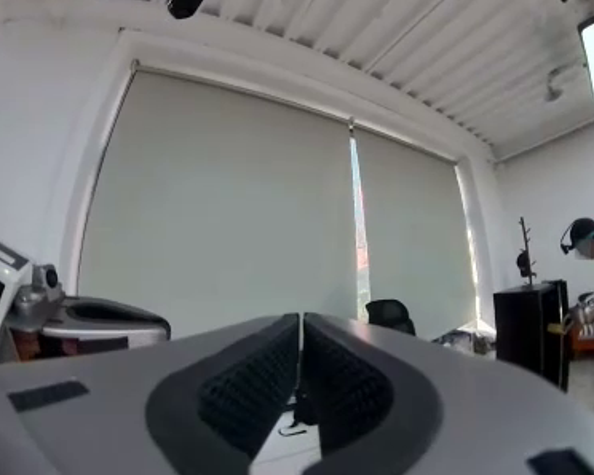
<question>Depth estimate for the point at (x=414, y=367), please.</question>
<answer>roughly 7.2 cm</answer>
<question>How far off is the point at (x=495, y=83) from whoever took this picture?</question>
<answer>roughly 177.2 cm</answer>
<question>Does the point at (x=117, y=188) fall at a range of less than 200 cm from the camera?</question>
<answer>yes</answer>
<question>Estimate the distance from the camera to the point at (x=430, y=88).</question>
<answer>roughly 197.8 cm</answer>
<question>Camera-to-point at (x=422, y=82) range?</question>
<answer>roughly 190.7 cm</answer>
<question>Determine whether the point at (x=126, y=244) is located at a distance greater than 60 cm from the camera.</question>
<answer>yes</answer>
